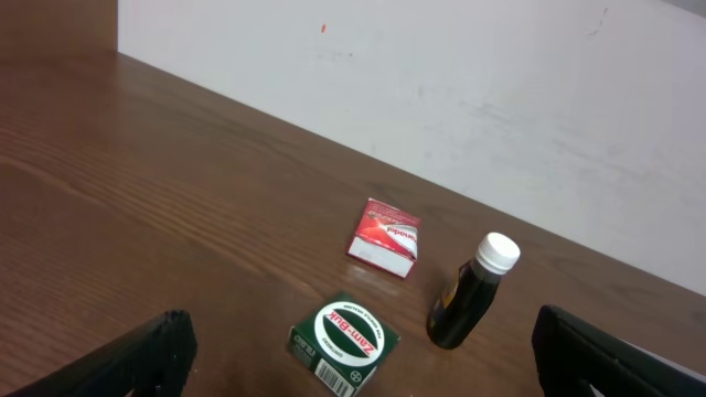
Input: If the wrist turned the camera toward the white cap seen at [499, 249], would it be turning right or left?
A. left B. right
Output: B
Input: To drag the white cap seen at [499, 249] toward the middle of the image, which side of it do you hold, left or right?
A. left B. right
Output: A
